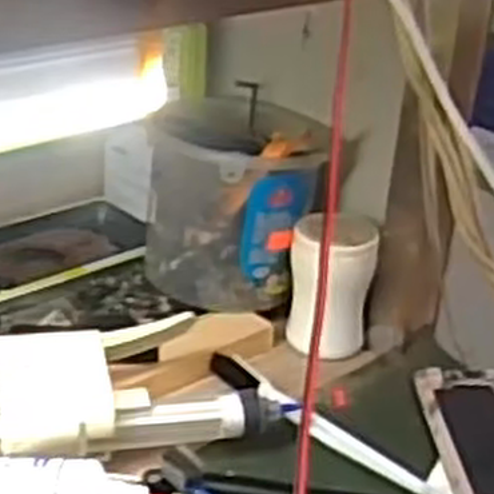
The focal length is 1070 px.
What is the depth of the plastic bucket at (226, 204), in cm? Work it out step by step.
Edges: (234, 97), (234, 312)
Actual span ≈ 14.7 cm
Apparent span = 312 − 97 = 215 px
Distance = focal length × actual span / apparent span = 1070 × 14.7 / 215 = 73.2 cm
